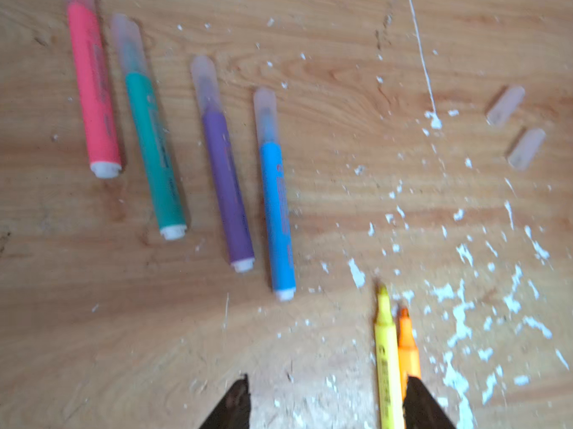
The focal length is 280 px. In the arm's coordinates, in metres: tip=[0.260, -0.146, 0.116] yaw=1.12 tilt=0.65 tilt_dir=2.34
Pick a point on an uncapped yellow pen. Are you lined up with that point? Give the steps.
Uncapped yellow pen: pixel (388, 383)
Going straight down, the gripper lands at: (280, 335)
Error right in the image ≈ 0.074 m
Error up in the image ≈ -0.033 m
Image right, in the arm's axes = (cos(yaw), sin(yaw)) = (cos(1.12), sin(1.12)) = (0.436, 0.900)
Image up, in the arm's axes = (-sin(yaw), cos(yaw)) = (-0.900, 0.436)
Move = error right * image right + error up * image up = 0.074 * (0.436, 0.900) + (-0.033) * (-0.900, 0.436) = (0.062, 0.052) m
Goal = tip + move = (0.260, -0.146) + (0.062, 0.052) = (0.322, -0.094) m
Distance to move = sqrt(0.062^2 + 0.052^2) = 0.081 m
Lined up (within 0.02 m)? 0.081 >= 0.02, so no
